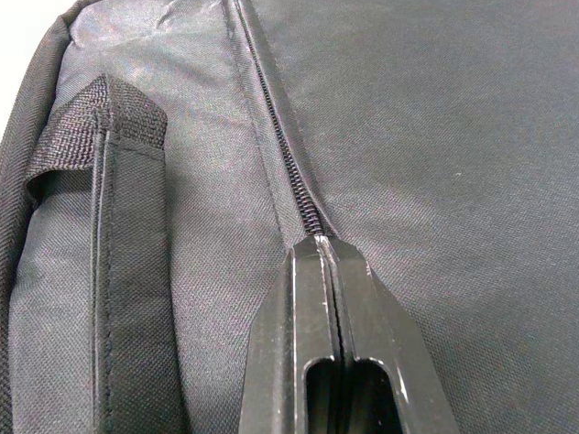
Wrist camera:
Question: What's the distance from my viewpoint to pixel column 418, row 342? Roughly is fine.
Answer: The depth is 6 cm.

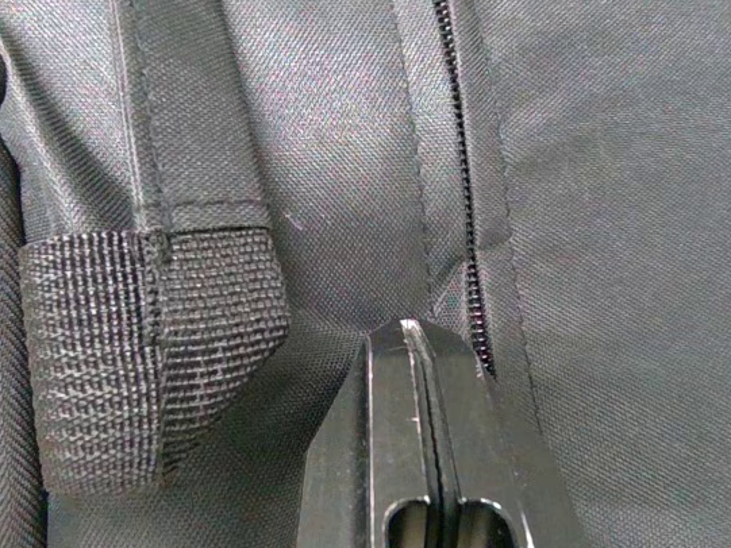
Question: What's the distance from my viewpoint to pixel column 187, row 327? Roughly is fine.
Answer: The depth is 8 cm.

